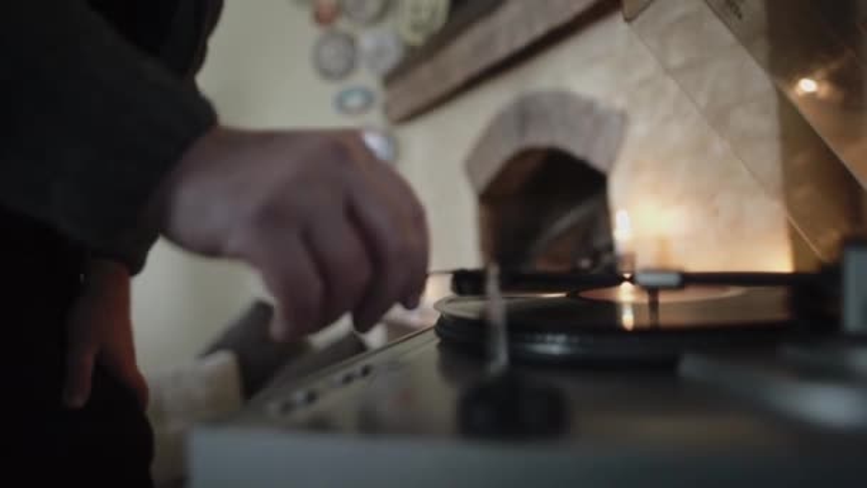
Query: What is the maximum extent of the vinyl record?
a) 55.9in b) 120.4in c) 12.0in d) 25.9in
Result: c) 12.0in
Query: Camera distance of the vinyl record?
a) 25.7in b) 12.0in c) 54.9in
Result: a) 25.7in
